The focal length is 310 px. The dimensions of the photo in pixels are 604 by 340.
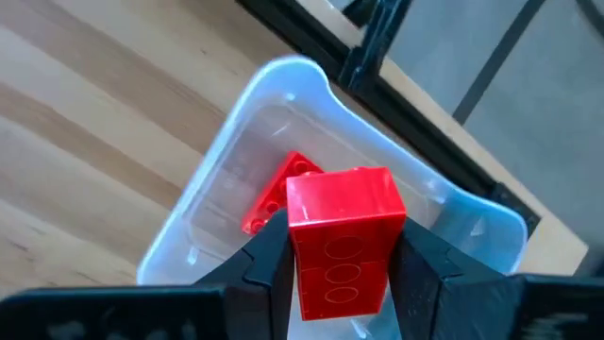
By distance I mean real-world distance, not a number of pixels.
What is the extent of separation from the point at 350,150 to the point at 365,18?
99 mm

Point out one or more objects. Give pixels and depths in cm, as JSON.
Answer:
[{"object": "red block", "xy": [341, 235], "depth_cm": 8.3}]

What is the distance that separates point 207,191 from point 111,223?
2.52 inches

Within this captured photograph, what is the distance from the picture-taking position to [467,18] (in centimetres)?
122.4

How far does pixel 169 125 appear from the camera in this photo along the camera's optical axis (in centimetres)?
20.4

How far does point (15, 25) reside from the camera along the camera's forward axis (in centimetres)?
17.5

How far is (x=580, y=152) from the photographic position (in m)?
1.500

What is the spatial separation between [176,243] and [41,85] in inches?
5.00

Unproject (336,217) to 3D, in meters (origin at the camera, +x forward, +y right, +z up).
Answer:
(0.081, 0.007, -0.013)

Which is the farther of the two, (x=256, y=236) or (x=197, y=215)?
(x=197, y=215)

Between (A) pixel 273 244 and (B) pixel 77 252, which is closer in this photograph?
(A) pixel 273 244

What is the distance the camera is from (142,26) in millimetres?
193

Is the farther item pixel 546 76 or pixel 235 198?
pixel 546 76

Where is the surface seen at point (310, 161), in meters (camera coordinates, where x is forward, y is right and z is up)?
(0.208, 0.001, 0.006)

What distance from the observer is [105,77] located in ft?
0.624

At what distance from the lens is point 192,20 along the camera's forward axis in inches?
7.87

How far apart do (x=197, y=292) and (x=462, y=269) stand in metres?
0.054

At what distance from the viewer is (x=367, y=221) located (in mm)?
81
